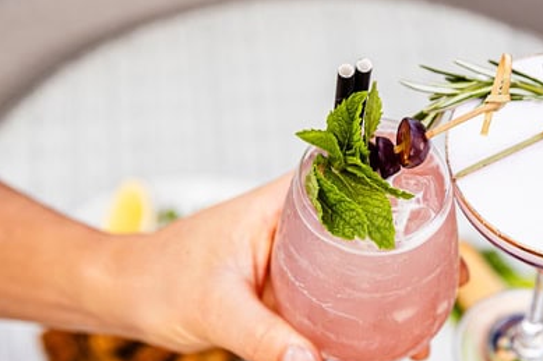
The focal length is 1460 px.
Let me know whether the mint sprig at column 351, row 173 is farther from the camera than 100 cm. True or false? False.
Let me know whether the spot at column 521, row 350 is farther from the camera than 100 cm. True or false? False.
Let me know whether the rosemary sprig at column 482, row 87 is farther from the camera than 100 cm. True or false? False.
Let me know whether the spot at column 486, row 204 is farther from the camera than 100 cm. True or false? False.
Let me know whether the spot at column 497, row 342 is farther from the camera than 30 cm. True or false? True.
